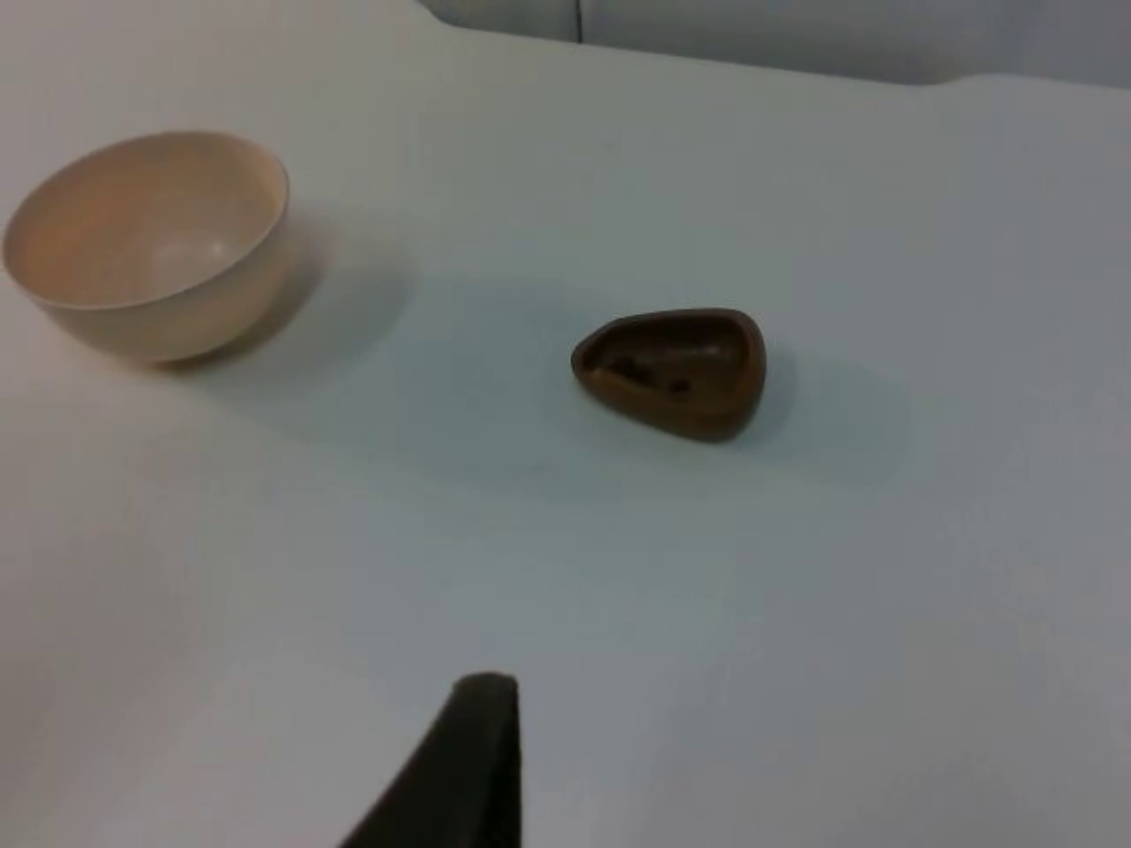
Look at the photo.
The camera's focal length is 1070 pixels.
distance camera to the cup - 53.3cm
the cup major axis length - 9.1cm
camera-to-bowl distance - 61.3cm
